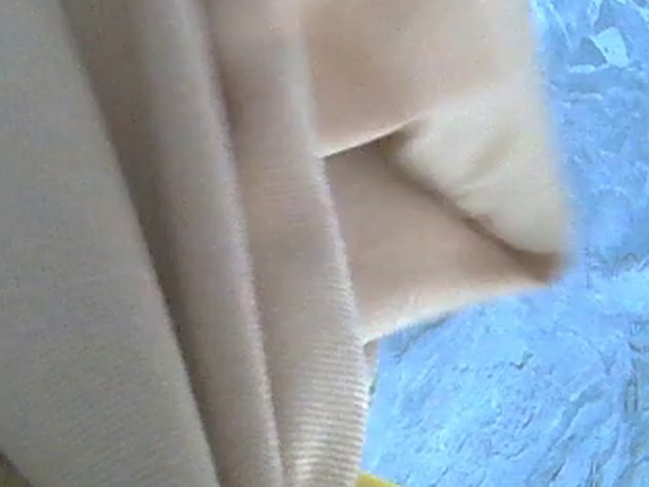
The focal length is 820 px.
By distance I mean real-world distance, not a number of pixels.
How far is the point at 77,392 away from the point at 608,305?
13.12 inches

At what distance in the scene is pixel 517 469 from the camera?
11.86 inches

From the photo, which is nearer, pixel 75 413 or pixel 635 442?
pixel 75 413

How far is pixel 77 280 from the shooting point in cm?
6.3

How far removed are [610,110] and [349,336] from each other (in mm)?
343

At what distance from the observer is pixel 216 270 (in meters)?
0.066

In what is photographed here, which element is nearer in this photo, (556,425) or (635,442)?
(556,425)

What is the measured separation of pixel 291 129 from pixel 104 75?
1.8 centimetres

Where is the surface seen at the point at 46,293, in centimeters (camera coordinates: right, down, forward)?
(-2.2, 0.4, 6.3)

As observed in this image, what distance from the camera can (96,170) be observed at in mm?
67

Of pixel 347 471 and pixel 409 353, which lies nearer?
pixel 347 471

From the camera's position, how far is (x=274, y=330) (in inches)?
2.71

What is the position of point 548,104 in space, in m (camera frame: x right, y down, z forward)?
(0.092, -0.057, 0.341)

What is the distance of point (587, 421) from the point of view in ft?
1.116

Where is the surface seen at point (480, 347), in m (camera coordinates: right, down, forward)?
(0.054, 0.036, 0.291)

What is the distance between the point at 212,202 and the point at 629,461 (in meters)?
0.340

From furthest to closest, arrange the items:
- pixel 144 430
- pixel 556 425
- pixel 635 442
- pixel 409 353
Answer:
1. pixel 635 442
2. pixel 556 425
3. pixel 409 353
4. pixel 144 430

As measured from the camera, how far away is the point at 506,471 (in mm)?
297

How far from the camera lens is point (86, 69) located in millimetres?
74

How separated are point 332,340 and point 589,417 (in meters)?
0.298

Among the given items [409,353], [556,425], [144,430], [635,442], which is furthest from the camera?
[635,442]

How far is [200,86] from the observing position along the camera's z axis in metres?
0.072
